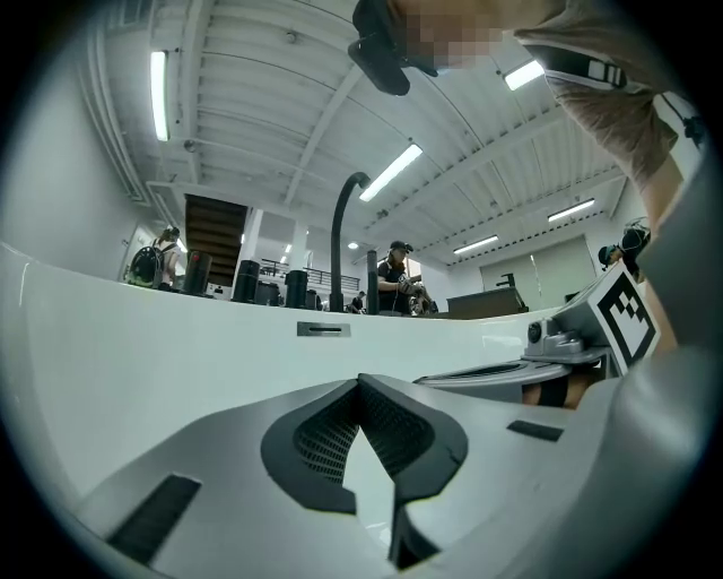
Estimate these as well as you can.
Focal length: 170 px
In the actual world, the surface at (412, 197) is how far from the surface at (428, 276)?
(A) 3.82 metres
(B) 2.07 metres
(A)
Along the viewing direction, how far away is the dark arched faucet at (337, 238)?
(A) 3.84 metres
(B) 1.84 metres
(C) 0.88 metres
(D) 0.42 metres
(D)
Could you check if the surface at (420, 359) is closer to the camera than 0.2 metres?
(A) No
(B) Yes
(A)
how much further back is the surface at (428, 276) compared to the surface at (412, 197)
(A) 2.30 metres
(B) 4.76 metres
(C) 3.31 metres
(C)
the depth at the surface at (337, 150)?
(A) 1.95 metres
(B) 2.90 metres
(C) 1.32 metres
(A)
